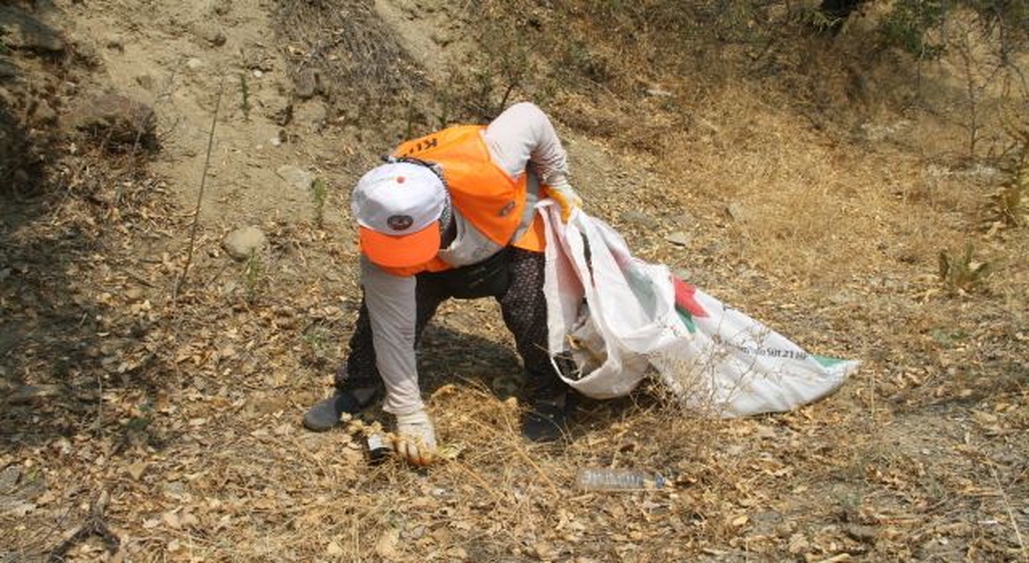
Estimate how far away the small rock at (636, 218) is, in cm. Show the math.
Edge pixels: (620, 213), (658, 226)
True size ≈ 21.0 cm
Size in the image = √((658 - 620)² + (226 - 213)²) = 40 px
Focal length ≈ 940 px
Depth = focal length × true size / size in the image = 940 × 21.0 / 40 = 493.5 cm
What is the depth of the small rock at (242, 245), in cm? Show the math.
Edge pixels: (227, 253), (263, 231)
True size ≈ 16.7 cm
Size in the image = √((263 - 227)² + (253 - 231)²) = 42 px
Depth = focal length × true size / size in the image = 940 × 16.7 / 42 = 373.8 cm
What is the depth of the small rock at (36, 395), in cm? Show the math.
Edge pixels: (6, 399), (59, 388)
True size ≈ 16.6 cm
Size in the image = √((59 - 6)² + (399 - 388)²) = 54 px
Depth = focal length × true size / size in the image = 940 × 16.6 / 54 = 289.0 cm
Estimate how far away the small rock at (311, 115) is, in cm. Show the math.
Edge pixels: (293, 115), (327, 115)
True size ≈ 16.0 cm
Size in the image = 327 - 293 = 34 px
Depth = focal length × true size / size in the image = 940 × 16.0 / 34 = 442.4 cm
